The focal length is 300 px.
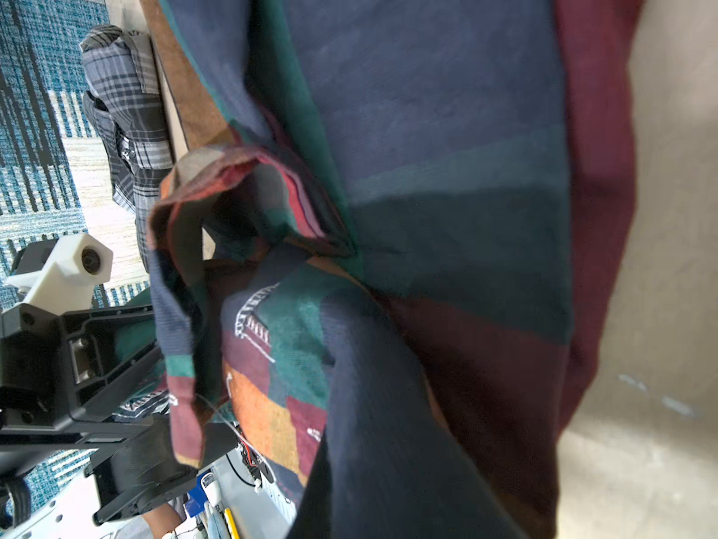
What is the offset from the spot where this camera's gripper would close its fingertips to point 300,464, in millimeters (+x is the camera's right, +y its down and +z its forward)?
(-15, 17, 16)

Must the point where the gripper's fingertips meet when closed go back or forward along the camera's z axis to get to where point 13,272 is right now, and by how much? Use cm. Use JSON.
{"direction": "forward", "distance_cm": 10.7}

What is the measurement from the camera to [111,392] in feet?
0.540

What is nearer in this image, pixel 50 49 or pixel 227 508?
pixel 227 508

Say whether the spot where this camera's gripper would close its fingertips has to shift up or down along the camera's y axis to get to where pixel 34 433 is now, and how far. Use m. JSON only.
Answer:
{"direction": "down", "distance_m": 0.029}

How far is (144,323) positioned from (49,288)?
2.89 inches

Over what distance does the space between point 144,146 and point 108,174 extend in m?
0.299

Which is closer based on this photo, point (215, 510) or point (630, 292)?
point (215, 510)

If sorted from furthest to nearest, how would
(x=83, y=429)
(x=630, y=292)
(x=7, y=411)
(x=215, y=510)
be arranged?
(x=83, y=429) → (x=7, y=411) → (x=630, y=292) → (x=215, y=510)

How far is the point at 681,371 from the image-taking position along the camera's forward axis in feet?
0.271

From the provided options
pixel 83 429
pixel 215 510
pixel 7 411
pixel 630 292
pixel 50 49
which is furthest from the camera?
pixel 50 49

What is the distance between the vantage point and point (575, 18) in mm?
63

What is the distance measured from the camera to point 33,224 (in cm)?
47.0

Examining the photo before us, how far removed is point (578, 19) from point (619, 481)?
0.121 m

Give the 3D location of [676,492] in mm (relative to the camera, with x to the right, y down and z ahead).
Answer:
(88, 58, 90)

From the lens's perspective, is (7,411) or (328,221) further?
(7,411)

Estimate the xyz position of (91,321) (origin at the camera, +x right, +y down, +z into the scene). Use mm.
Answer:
(-169, 30, 181)

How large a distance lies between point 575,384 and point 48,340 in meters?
0.255

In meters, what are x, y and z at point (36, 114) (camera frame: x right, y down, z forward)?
(-0.526, -0.236, 0.459)

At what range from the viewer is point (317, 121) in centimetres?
9.9

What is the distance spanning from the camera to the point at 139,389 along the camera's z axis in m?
0.177

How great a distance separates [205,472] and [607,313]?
0.797 meters

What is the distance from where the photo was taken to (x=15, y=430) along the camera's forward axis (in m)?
0.138

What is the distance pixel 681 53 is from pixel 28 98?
0.742 m

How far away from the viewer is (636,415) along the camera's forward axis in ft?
0.302

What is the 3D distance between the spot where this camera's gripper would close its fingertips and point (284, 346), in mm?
33

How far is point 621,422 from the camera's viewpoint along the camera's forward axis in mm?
95
